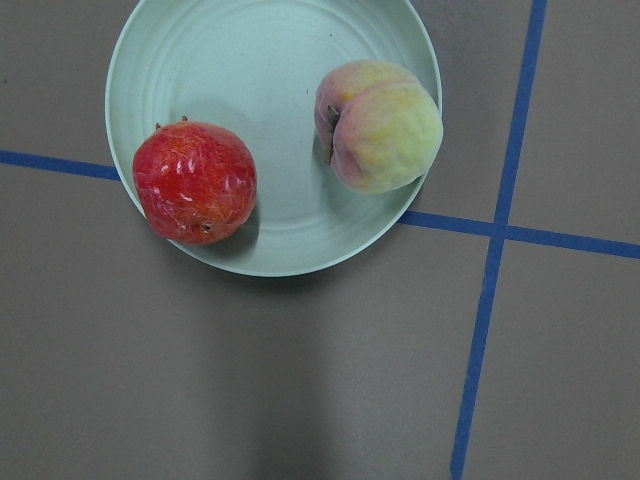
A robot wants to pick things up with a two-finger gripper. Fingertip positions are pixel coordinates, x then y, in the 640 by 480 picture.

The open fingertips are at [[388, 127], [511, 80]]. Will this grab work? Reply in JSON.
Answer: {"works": false, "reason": "finger_hits_object"}

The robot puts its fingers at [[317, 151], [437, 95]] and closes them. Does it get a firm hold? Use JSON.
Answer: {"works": true}

